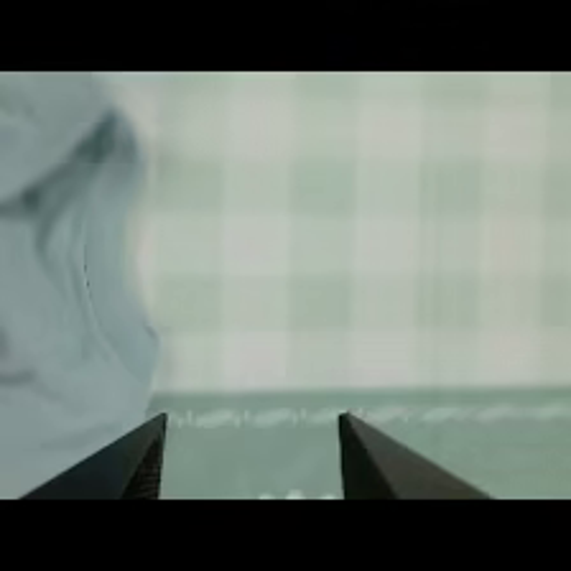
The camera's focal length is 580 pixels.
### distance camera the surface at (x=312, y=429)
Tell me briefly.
Maybe 38.5cm.

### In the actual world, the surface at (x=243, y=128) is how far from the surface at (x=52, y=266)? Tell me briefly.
About 14.7cm.

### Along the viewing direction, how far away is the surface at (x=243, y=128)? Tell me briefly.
Approximately 36.7cm.

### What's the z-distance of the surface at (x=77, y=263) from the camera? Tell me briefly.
Maybe 36.4cm.

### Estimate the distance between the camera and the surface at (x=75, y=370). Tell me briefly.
The surface at (x=75, y=370) sits about 37.1cm away.

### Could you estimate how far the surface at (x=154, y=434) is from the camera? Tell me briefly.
Somewhere near 17.4cm.

